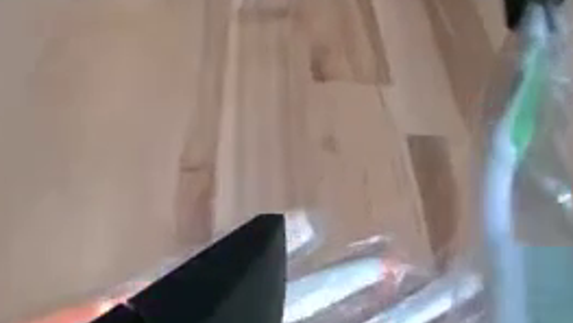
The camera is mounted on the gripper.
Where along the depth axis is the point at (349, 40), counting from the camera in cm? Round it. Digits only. 40
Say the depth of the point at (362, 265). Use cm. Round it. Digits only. 27
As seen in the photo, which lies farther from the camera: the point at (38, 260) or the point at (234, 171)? point at (234, 171)
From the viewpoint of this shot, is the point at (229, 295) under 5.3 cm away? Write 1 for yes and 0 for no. 0
